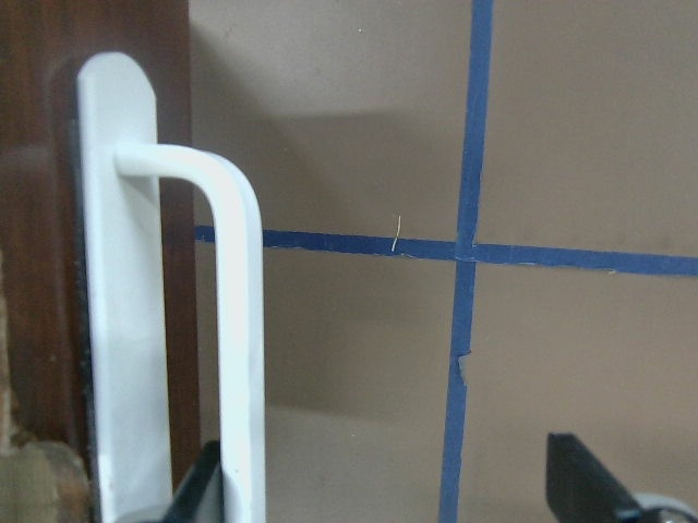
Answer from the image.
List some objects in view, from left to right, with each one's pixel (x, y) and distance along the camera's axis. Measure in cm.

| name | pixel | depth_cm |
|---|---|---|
| brown wooden door | [44, 44] | 11.7 |
| white door handle | [122, 160] | 12.9 |

